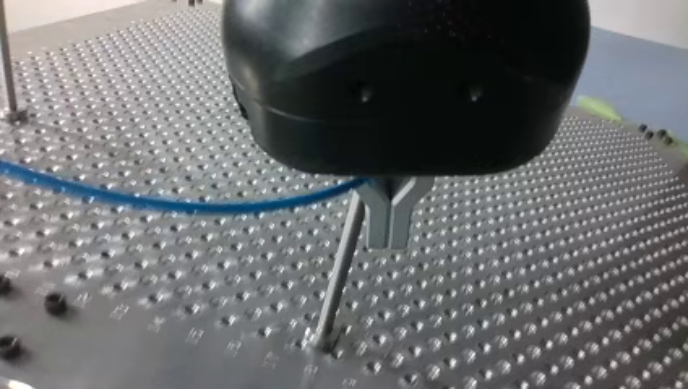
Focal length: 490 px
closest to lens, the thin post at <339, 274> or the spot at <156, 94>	the thin post at <339, 274>
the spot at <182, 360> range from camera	9 in
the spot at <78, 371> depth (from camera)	8 in
